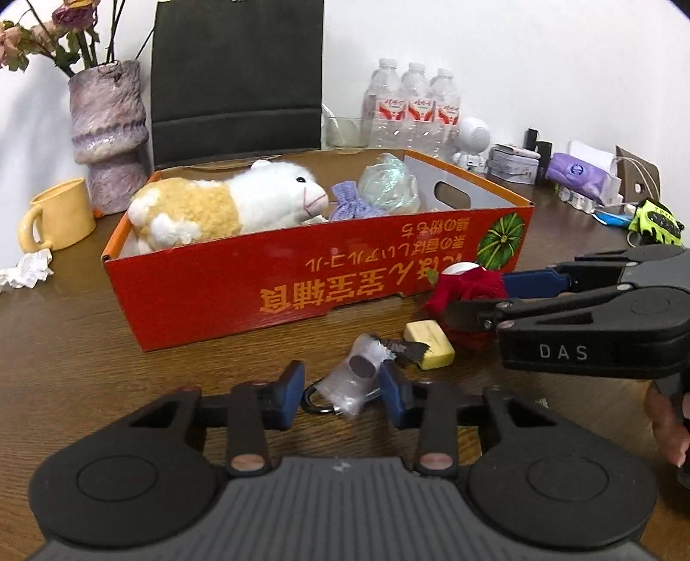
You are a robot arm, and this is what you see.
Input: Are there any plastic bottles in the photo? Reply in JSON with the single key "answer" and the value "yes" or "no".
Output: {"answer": "yes"}
Input: Need depth of the wooden table at 86,345 from the camera. Answer in millimetres. Just the number.
Output: 179
Input: Depth to the surface at 383,413, please. Answer in millimetres. Just the number.
Output: 157
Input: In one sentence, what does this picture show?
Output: A gripper reaches toward small items on a cluttered wooden table, with a second gripper at the right and a red box holding a stuffed animal behind them.
Input: So how far away from us is the surface at 205,265 in this picture in millimetres? Just the number.
Output: 162
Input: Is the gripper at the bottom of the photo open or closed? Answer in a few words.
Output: It looks open.
